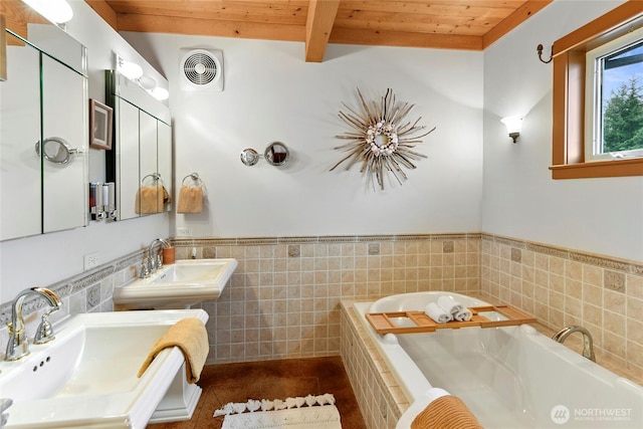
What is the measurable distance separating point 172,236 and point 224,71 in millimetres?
1351

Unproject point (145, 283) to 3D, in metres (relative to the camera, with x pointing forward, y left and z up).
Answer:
(1.86, 1.05, -0.41)

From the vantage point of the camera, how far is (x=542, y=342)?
70.7 inches

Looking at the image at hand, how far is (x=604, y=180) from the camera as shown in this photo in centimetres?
170

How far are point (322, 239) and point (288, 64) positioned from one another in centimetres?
143

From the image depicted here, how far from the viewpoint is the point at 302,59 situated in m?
2.52

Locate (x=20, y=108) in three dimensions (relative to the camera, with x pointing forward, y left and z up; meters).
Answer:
(1.11, 1.07, 0.38)

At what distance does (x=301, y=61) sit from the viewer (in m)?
2.52

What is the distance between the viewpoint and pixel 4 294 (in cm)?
109

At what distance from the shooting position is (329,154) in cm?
256

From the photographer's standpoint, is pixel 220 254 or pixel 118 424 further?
pixel 220 254

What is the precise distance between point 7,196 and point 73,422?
0.80 meters

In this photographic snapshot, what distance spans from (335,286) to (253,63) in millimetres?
1910

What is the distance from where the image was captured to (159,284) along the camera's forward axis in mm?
1809

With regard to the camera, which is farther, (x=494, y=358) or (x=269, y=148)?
(x=269, y=148)

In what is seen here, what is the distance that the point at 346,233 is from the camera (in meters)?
2.61

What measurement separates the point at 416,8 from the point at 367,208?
59.7 inches

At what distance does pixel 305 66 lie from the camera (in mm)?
2520

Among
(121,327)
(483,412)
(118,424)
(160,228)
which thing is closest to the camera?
(118,424)

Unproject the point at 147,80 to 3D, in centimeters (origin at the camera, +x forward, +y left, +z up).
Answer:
(204, 114, 87)

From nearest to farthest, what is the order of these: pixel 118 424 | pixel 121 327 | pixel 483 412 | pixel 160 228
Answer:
pixel 118 424
pixel 121 327
pixel 483 412
pixel 160 228

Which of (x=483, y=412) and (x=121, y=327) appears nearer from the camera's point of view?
(x=121, y=327)

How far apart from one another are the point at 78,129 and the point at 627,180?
8.73ft
